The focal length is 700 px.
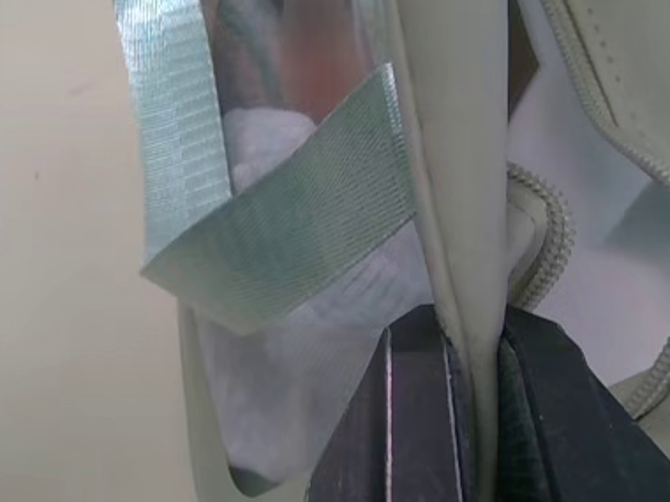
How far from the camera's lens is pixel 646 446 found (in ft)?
0.201

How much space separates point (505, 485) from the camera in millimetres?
68

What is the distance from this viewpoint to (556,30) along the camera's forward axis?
0.409 ft

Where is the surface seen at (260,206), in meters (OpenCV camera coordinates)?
(-0.012, -0.007, 0.116)

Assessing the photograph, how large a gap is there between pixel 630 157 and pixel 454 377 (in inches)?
2.39

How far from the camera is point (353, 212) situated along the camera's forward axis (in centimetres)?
9.9

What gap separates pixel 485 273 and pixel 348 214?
29 millimetres

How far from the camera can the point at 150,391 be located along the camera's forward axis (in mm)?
196

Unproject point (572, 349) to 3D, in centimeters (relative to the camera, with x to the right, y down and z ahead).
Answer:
(2.5, 1.1, 7.2)

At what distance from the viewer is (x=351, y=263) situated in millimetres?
108

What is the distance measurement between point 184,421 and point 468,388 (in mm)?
138

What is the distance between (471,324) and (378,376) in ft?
0.040

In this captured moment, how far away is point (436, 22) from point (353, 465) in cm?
5.0

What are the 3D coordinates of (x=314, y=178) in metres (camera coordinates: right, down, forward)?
(-0.003, -0.010, 0.103)

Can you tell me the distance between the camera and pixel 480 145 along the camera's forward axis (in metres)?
0.078

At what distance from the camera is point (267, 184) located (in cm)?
11.2

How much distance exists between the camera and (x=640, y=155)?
4.21 inches

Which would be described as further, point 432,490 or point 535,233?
point 535,233
